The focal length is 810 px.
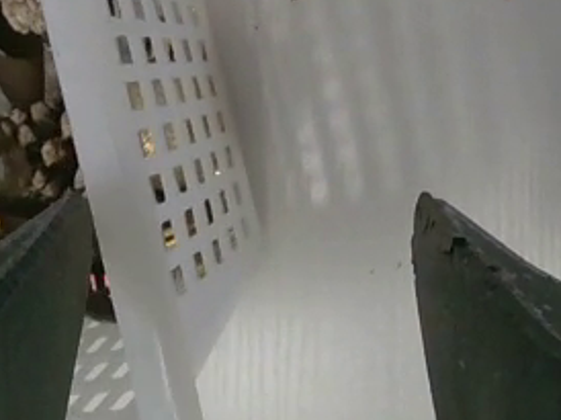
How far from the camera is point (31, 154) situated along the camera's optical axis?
0.236 metres

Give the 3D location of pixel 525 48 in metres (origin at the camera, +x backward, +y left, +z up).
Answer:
(-0.205, -0.063, 0.042)

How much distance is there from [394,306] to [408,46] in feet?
0.249

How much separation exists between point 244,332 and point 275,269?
0.026 metres

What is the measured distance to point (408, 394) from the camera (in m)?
0.244

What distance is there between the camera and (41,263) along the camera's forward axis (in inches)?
4.49

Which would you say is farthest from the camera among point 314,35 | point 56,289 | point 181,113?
point 314,35

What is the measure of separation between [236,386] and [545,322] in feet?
0.633

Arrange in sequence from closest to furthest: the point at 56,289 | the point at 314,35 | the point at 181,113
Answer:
1. the point at 56,289
2. the point at 181,113
3. the point at 314,35

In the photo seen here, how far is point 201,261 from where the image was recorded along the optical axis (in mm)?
191

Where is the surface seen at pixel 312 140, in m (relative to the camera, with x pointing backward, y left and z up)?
(-0.240, -0.009, 0.021)

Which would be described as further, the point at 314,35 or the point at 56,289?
the point at 314,35

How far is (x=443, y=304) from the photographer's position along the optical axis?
126 mm

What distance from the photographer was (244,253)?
23.4cm

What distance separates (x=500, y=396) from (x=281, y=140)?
15.5 cm

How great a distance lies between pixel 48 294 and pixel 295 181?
5.31 inches

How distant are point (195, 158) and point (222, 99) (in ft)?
0.156

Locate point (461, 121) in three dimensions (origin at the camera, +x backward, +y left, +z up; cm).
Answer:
(-21.8, -4.9, 2.4)

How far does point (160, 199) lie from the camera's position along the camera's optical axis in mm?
167

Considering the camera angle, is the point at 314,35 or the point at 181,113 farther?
the point at 314,35

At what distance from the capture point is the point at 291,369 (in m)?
0.262

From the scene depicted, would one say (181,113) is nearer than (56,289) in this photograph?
No

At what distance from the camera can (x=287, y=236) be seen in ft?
0.825
